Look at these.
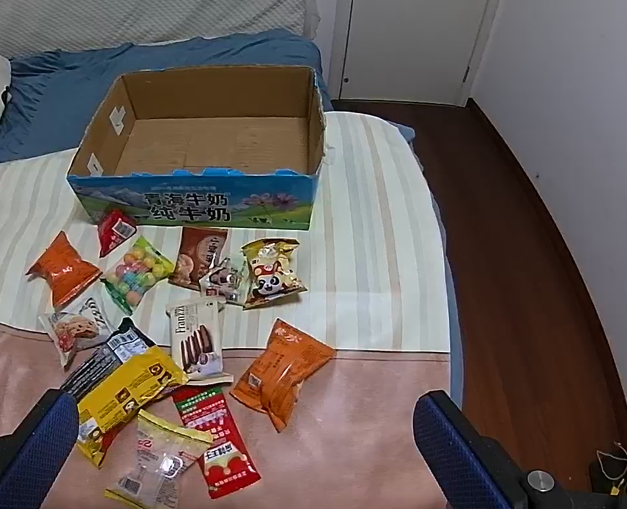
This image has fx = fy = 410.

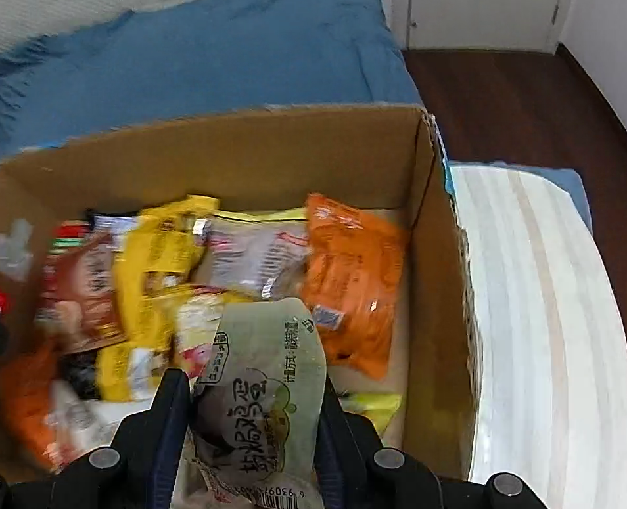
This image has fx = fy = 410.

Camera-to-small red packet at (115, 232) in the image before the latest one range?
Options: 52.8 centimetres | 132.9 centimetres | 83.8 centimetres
52.8 centimetres
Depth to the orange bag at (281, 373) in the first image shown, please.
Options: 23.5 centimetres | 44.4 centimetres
44.4 centimetres
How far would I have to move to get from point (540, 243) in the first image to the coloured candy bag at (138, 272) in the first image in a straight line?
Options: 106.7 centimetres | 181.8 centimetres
181.8 centimetres
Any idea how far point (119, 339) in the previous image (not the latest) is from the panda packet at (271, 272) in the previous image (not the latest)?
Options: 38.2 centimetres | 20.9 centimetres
20.9 centimetres
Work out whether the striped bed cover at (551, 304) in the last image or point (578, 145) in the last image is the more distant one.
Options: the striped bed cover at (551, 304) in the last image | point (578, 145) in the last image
point (578, 145) in the last image
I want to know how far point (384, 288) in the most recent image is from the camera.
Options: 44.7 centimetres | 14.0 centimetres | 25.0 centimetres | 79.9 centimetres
25.0 centimetres
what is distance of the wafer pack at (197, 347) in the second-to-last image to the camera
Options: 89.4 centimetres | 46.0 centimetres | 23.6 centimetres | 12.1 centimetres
46.0 centimetres
